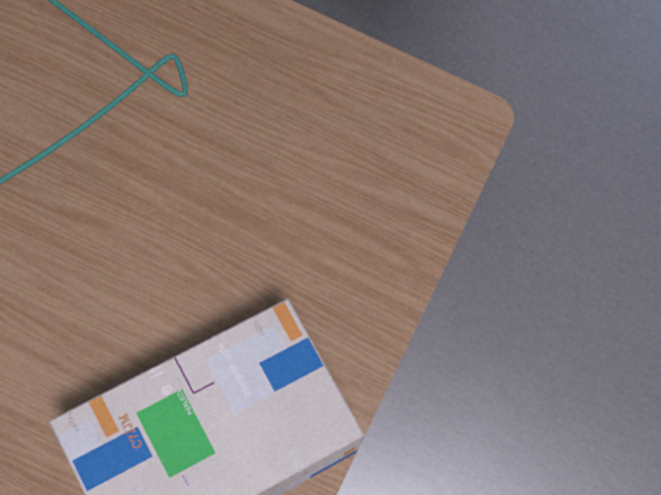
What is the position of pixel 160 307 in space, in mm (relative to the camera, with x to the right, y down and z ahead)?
(-88, 32, 573)

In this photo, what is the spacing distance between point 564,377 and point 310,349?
150 millimetres

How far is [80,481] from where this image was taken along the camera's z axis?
0.482 metres

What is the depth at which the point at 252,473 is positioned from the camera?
486 mm

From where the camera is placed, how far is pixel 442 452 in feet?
1.825

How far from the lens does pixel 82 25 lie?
61.9 cm

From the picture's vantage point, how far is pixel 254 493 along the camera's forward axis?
1.585 feet

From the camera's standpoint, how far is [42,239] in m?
0.582

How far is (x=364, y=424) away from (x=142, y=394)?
0.123 meters

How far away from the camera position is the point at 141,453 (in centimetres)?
48.6

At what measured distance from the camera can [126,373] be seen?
56.1 cm

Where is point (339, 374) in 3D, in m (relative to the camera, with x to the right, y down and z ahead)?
(0.005, 0.066, 0.565)
